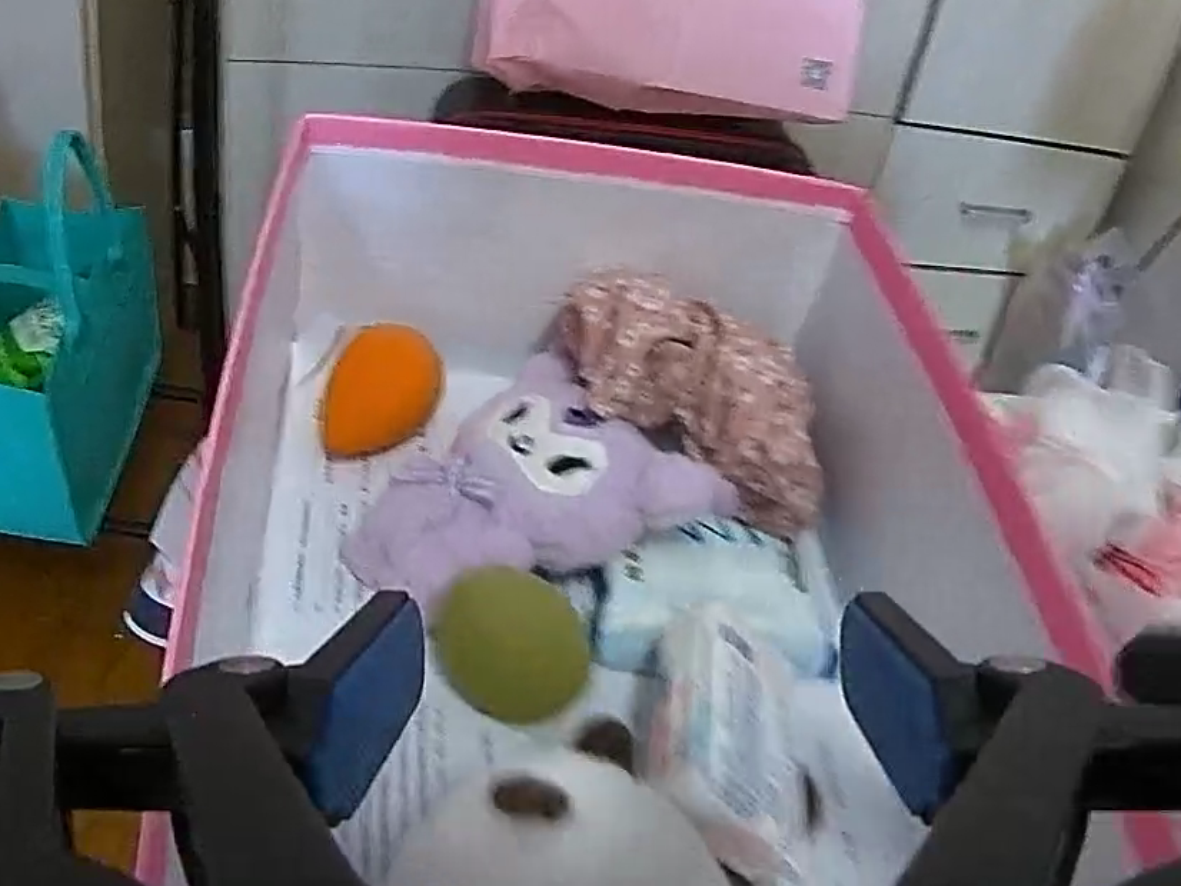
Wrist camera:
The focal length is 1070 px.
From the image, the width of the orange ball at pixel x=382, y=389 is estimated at 42 mm.
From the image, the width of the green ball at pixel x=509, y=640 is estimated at 47 mm.
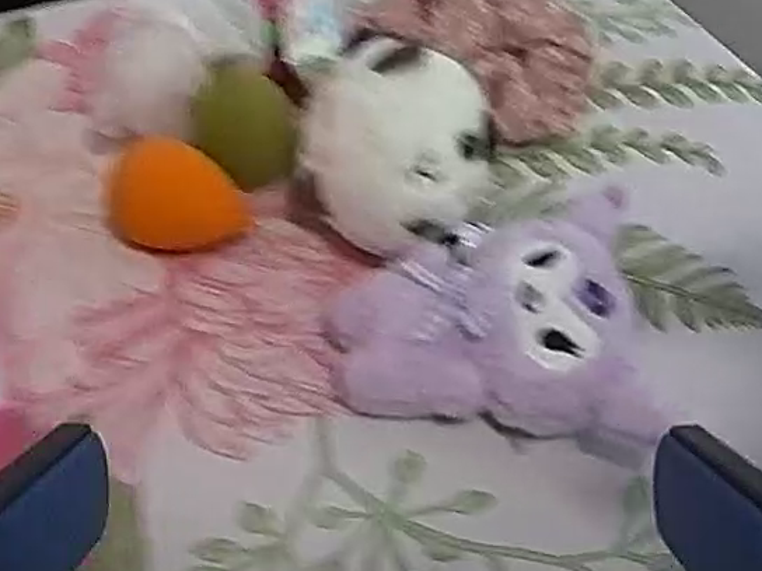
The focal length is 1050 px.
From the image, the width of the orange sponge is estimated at 49 mm.
